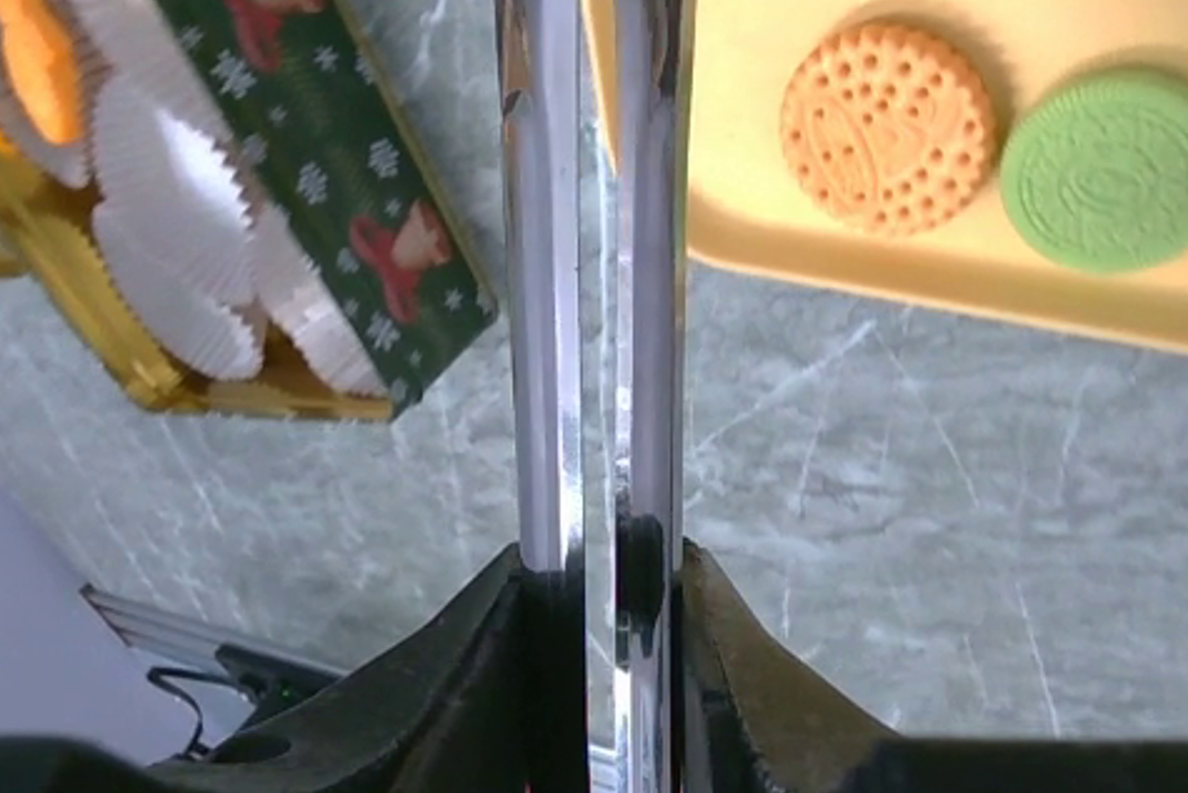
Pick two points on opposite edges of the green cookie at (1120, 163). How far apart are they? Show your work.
Physical span ~ 4.3 cm
Opposite edges: (1120, 68), (1120, 271)
Span in the image = 271 - 68 = 203 px
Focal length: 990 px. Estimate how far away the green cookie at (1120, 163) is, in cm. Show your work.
Distance from the camera = focal length * physical span / span in the image = 990 * 4.3 / 203 = 21.0 cm
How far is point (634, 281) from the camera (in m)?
0.102
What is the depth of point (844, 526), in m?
0.326
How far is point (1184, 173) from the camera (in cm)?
19.3
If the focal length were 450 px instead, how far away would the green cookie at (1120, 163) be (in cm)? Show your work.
Distance from the camera = focal length * physical span / span in the image = 450 * 4.3 / 203 = 9.5 cm
